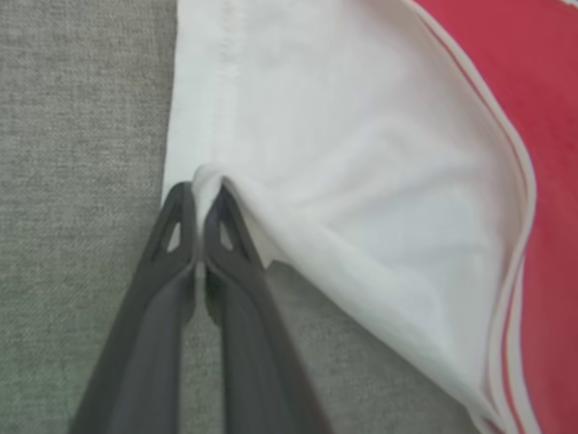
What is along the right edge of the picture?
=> Red fabric
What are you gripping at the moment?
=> A fold of white fabric
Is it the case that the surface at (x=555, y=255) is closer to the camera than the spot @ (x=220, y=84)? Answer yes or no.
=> No
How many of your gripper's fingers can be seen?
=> Two
